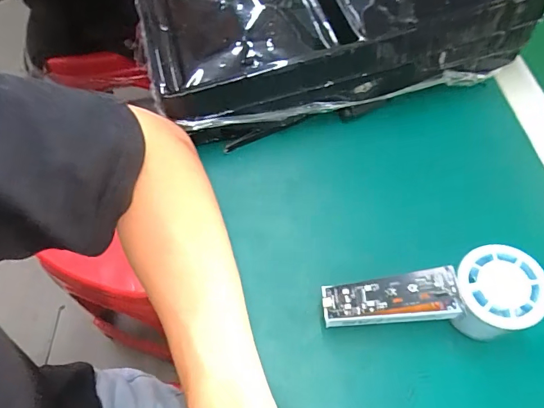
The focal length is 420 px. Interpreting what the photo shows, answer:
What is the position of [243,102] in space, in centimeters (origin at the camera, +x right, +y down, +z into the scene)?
(-2.5, -9.0, 36.8)

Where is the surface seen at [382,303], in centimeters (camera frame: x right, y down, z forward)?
(7.7, 6.9, 28.7)

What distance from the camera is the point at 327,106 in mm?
398

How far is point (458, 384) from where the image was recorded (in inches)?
12.26

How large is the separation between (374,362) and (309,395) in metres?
0.054

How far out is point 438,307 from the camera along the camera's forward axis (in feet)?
0.948

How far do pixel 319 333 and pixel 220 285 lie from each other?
0.086 metres

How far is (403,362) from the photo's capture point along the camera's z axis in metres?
0.313

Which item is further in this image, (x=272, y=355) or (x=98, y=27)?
(x=98, y=27)

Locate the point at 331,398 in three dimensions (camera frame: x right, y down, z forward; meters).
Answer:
(0.044, 0.143, 0.304)

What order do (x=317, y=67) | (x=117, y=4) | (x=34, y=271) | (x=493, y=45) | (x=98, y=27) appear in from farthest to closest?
(x=34, y=271), (x=98, y=27), (x=117, y=4), (x=493, y=45), (x=317, y=67)

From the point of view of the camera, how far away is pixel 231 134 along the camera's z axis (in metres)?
0.392

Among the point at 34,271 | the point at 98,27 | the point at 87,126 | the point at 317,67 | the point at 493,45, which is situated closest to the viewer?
the point at 87,126

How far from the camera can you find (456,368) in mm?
314

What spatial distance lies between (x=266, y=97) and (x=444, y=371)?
26.8cm

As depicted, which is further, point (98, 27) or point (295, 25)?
point (98, 27)

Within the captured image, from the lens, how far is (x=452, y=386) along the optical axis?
12.24 inches

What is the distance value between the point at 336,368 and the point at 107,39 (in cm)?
74.2

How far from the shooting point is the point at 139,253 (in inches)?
11.98

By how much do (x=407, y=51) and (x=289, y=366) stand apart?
29.1 cm

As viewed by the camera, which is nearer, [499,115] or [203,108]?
[203,108]

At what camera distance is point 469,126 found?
0.413 meters

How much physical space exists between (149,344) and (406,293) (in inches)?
30.04
